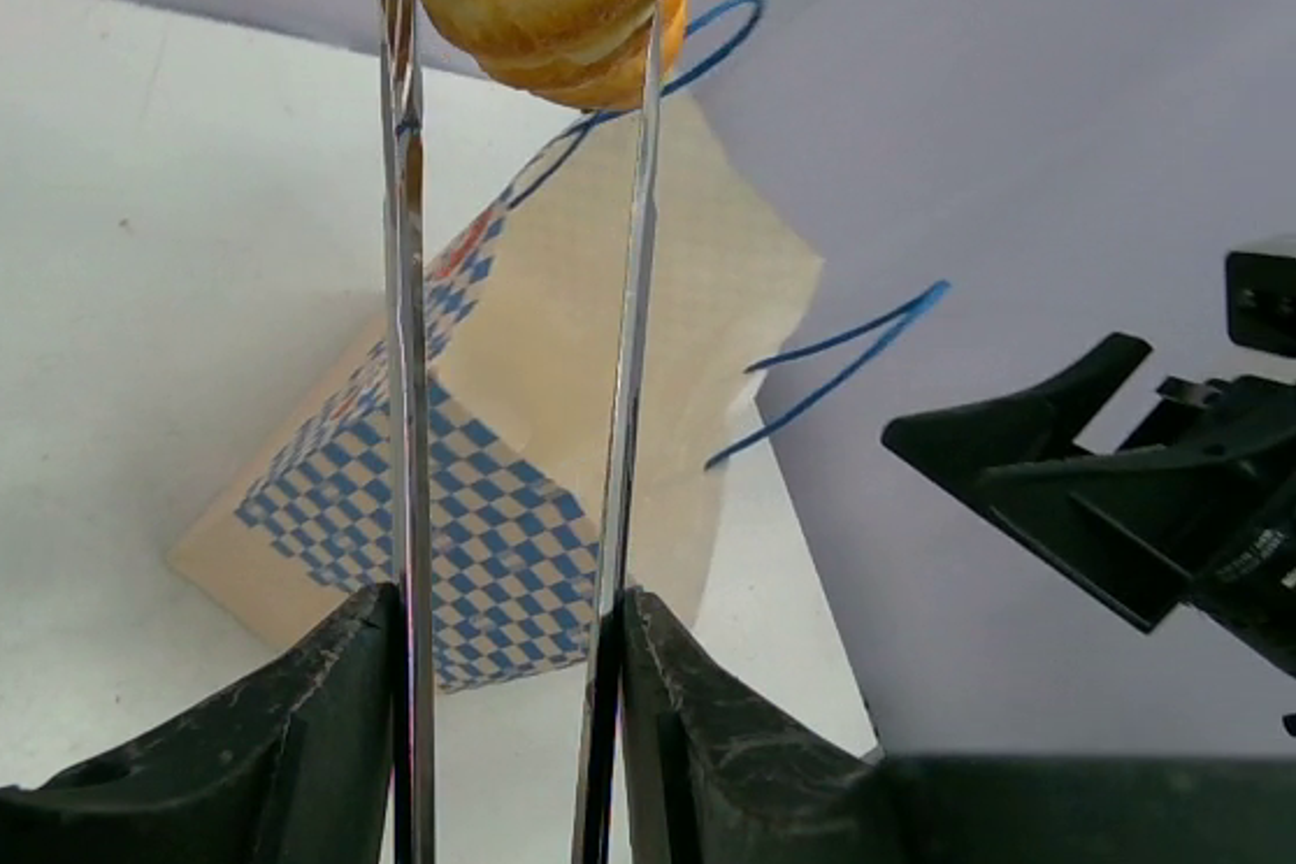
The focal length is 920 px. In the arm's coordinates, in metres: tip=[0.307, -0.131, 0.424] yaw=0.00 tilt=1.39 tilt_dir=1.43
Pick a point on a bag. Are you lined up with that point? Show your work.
Bag: at (528, 284)
Going straight down, the gripper lands at: (13, 829)
Gap right in the picture ≈ 0.087 m
Gap up in the picture ≈ 0.188 m
Picture right, in the arm's axes = (cos(yaw), sin(yaw)) = (cos(0.00), sin(0.00)) = (1.000, 0.000)
Picture up, in the arm's axes = (-sin(yaw), cos(yaw)) = (0.000, 1.000)
Move = gap right * picture right + gap up * picture up = 0.087 * (1.000, 0.000) + 0.188 * (0.000, 1.000) = (0.087, 0.188) m
Goal = tip + move = (0.307, -0.131) + (0.087, 0.188) = (0.394, 0.057) m
Distance to move = sqrt(0.087^2 + 0.188^2) = 0.207 m
Lined up (within 0.02 m)? 0.207 >= 0.02, so no
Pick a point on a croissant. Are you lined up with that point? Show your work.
Croissant: at (553, 17)
Going straight down, the gripper lands at: (13, 829)
Gap right in the picture ≈ -0.010 m (measured in the arm's xy plane; from this camera angle, the point appears right of the landing spot)
Gap up in the picture ≈ 0.114 m
Picture right, in the arm's axes = (cos(yaw), sin(yaw)) = (cos(0.00), sin(0.00)) = (1.000, 0.000)
Picture up, in the arm's axes = (-sin(yaw), cos(yaw)) = (0.000, 1.000)
Move = gap right * picture right + gap up * picture up = -0.010 * (1.000, 0.000) + 0.114 * (0.000, 1.000) = (-0.010, 0.114) m
Goal = tip + move = (0.307, -0.131) + (-0.010, 0.114) = (0.297, -0.017) m
Distance to move = sqrt((-0.010)^2 + 0.114^2) = 0.114 m
Lined up (within 0.02 m)? 0.114 >= 0.02, so no
